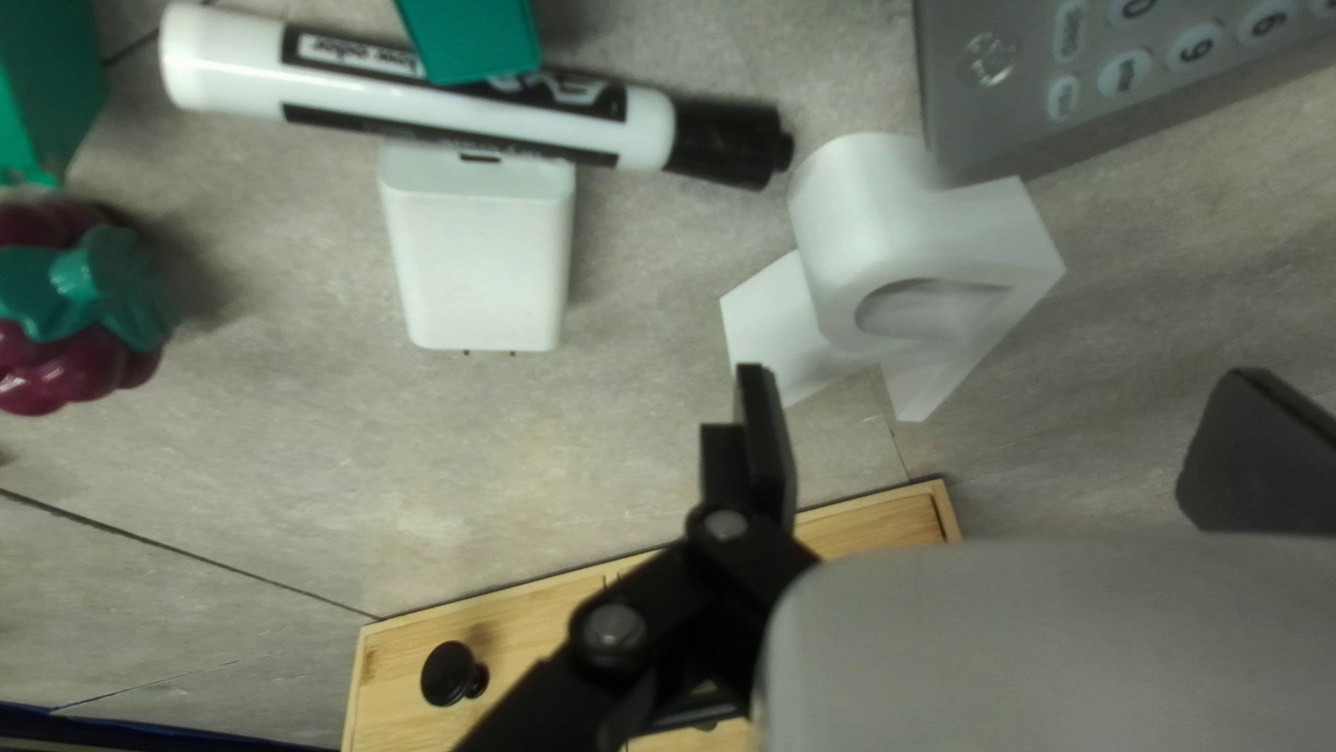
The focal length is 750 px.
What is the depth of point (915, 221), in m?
0.16
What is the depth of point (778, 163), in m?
0.16
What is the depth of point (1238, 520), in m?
0.13
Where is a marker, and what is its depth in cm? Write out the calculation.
Pixel: (248, 66)
Edge pixels: (160, 50), (788, 163)
Apparent span = sqrt((788 - 160)^2 + (163 - 50)^2) = 638 px
Physical span: about 12.0 cm
Distance from the camera = focal length * physical span / apparent span = 750 * 12.0 / 638 = 14.1 cm
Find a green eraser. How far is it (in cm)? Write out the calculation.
Pixel: (475, 37)
Edge pixels: (413, 42), (538, 42)
Apparent span = 538 - 413 = 125 px
Physical span: about 2.0 cm
Distance from the camera = focal length * physical span / apparent span = 750 * 2.0 / 125 = 12.0 cm
